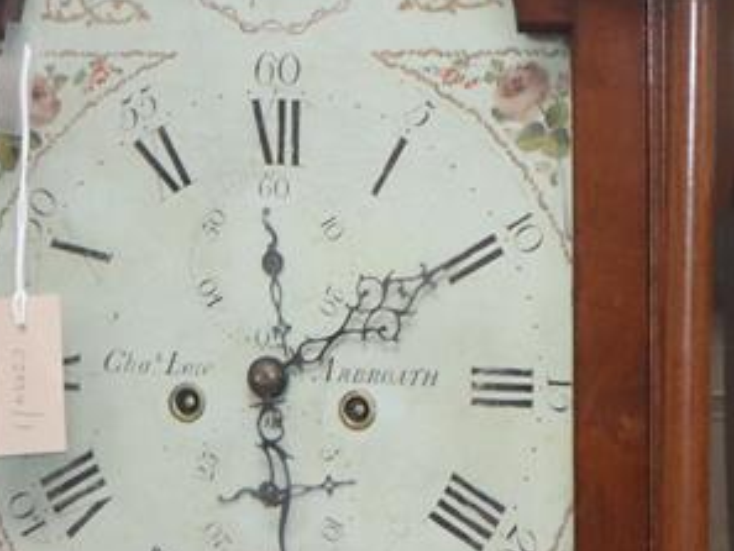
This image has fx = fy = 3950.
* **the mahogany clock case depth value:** 6 ft
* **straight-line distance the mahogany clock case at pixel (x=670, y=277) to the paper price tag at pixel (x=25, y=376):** 1 ft
